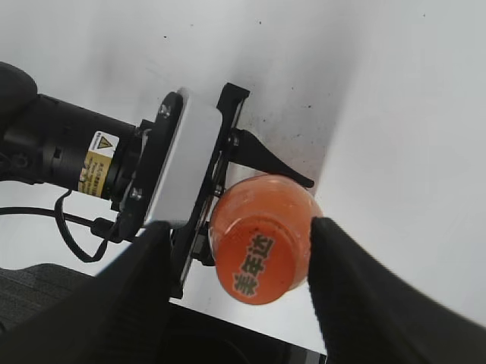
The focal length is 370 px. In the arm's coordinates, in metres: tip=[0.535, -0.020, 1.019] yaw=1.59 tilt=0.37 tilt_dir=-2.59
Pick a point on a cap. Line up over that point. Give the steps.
Cap: at (262, 265)
Spot straight below the gripper: (256, 220)
Error right in the picture: about 0.003 m
Error up in the picture: about -0.018 m
Picture right, in the arm's axes = (cos(yaw), sin(yaw)) = (cos(1.59), sin(1.59)) = (-0.019, 1.000)
Picture up, in the arm's axes = (-sin(yaw), cos(yaw)) = (-1.000, -0.019)
Move = error right * picture right + error up * picture up = 0.003 * (-0.019, 1.000) + (-0.018) * (-1.000, -0.019) = (0.018, 0.003) m
Goal = tip + move = (0.535, -0.020) + (0.018, 0.003) = (0.553, -0.017) m
Length of the move = sqrt(0.018^2 + 0.003^2) = 0.018 m
Lined up before moving (within 0.02 m)? 0.018 < 0.02, so yes
